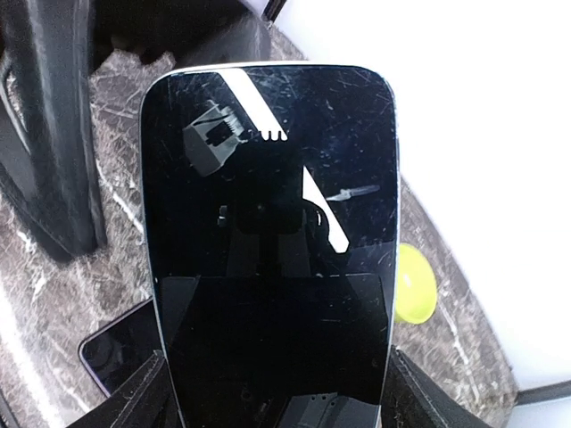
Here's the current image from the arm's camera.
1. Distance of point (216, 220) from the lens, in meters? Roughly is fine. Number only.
0.08
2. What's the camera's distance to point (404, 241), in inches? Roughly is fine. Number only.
20
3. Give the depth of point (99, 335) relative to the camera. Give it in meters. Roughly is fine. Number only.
0.23
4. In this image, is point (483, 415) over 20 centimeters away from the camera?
yep
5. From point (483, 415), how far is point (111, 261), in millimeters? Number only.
658
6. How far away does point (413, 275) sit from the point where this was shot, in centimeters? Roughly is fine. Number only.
42
